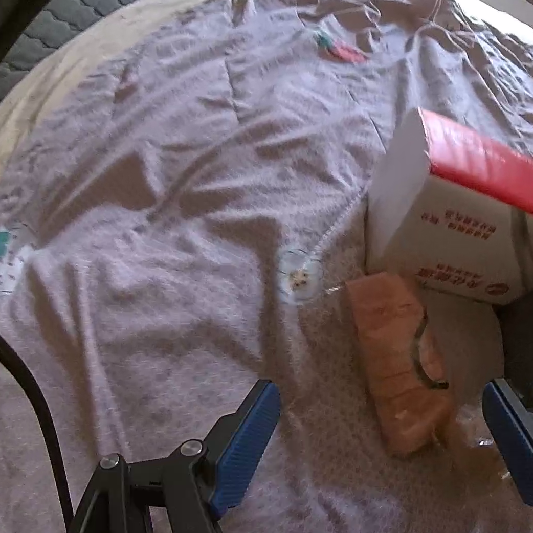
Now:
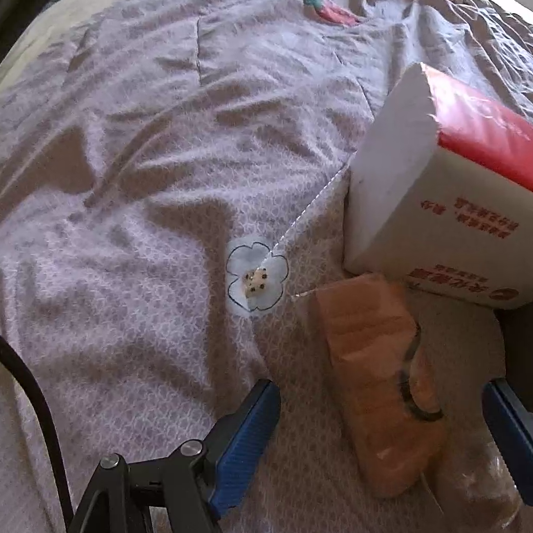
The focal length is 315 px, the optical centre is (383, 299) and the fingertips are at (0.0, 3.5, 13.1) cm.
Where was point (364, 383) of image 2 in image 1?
[384, 356]
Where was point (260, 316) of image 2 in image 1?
[303, 304]
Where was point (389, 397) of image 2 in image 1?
[404, 368]
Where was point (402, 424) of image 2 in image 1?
[415, 391]
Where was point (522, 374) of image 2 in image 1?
[516, 357]
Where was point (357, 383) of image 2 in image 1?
[379, 356]
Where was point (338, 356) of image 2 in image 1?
[364, 334]
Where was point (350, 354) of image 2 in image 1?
[373, 331]
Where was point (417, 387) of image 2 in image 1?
[426, 360]
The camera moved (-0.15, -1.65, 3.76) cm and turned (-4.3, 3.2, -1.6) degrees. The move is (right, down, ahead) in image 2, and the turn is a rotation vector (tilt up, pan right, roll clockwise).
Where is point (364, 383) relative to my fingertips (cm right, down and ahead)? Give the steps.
In image 1: (384, 356)
Lens distortion: small
Without the rotation = (384, 356) rotated by (4.3, -3.2, 1.6) degrees = (365, 332)
Parallax in y = 332 - 383 = -51 px
Pixels from centre = 332 - 299 = 33 px
Depth = (focal length · move down - pixels from centre · move ahead) / parallax = (315 · (-1.65) - 33 · 3.76) / (-51) = (-519.75 - 124.08) / (-51) = -643.83 / (-51) = 12.6 cm
Right of the camera = (x - centre x) · depth / focal length = (364 - 383) · 12.6 / 315 = -0.8 cm
Down from the camera = (y - centre y) · depth / focal length = (383 - 299) · 12.6 / 315 = 3.4 cm
From the fingertips = (right, down, depth) - fingertips = (-0.8, 3.4, 12.6) - (0.0, 3.5, 13.1) = (-0.8, -0.1, -0.5) cm
Between the fingers? yes
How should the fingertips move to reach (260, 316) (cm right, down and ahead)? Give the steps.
In image 1: (303, 304)
Lens distortion: small
Without the rotation = (303, 304) rotated by (4.3, -3.2, 1.6) degrees = (284, 278)
Parallax in y = 278 - 316 = -38 px
Pixels from centre = 278 - 299 = -21 px
Depth = (focal length · move down - pixels from centre · move ahead) / parallax = (315 · (-1.65) - (-21) · 3.76) / (-38) = (-519.75 - (-78.96)) / (-38) = -440.79 / (-38) = 11.6 cm
Right of the camera ≈ -4.8 cm
Down from the camera ≈ 0.7 cm
From the fingertips = (right, down, depth) - fingertips = (-4.8, 0.7, 11.6) - (0.0, 3.5, 13.1) = (-4.8, -2.8, -1.5) cm
Between the fingers? no
